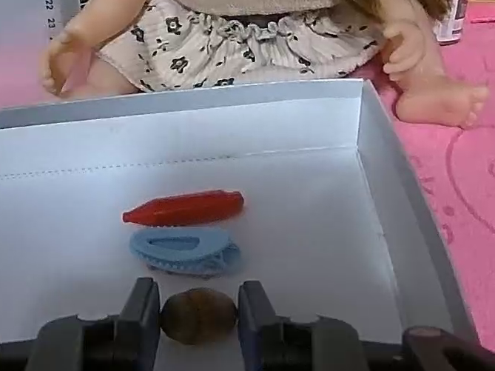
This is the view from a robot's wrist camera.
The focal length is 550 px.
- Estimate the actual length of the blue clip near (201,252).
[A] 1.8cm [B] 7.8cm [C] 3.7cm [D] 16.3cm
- C
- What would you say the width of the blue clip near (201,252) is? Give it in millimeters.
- 17mm.
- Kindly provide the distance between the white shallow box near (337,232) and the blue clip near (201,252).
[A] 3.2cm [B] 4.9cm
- B
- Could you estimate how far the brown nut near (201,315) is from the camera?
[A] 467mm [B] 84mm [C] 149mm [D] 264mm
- C
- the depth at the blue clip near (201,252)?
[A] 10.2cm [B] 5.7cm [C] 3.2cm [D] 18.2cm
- D
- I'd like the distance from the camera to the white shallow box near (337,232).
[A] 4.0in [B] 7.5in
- B
